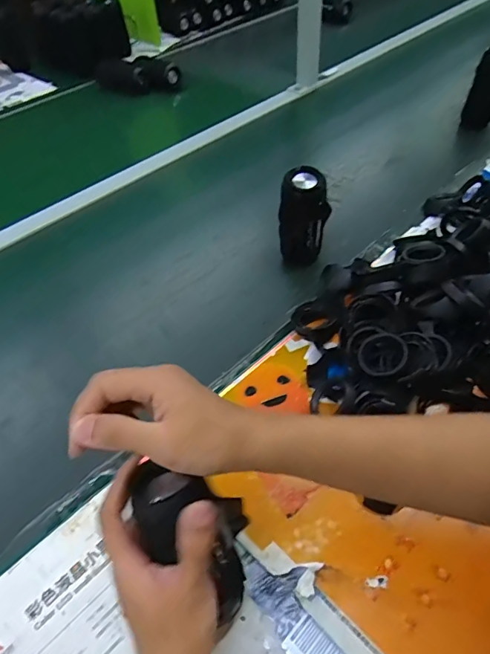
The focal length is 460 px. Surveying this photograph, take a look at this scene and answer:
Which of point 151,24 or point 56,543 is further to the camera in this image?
point 151,24

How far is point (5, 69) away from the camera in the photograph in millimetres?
1491

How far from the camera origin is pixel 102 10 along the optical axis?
1471 mm

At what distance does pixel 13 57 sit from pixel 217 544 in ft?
6.049

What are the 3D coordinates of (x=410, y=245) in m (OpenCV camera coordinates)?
(0.237, -0.117, 0.665)

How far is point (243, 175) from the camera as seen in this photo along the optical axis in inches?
45.13

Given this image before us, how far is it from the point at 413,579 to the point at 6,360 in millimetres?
991

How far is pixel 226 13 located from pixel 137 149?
650 millimetres

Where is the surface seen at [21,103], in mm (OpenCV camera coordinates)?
(-638, -636, 1320)

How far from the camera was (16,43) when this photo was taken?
1.570m

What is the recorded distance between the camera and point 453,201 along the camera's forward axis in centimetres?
79.1

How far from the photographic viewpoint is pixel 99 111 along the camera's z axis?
1.403 meters

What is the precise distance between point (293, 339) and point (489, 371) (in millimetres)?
242

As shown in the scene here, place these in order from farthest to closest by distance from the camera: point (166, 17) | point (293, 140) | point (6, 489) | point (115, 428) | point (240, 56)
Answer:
point (166, 17) → point (240, 56) → point (293, 140) → point (6, 489) → point (115, 428)

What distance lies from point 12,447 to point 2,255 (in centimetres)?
66.7

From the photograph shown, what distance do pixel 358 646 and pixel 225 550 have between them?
0.147 m

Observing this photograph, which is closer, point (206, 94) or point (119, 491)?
point (119, 491)

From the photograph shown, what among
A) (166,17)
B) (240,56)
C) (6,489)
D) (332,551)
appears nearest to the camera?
(332,551)

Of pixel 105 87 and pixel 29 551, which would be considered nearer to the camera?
pixel 29 551

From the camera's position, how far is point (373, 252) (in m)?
0.747

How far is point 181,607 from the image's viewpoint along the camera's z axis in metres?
0.330

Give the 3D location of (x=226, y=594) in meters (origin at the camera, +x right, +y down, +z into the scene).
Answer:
(-0.015, 0.223, 0.387)

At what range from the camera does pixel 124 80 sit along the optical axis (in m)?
1.344
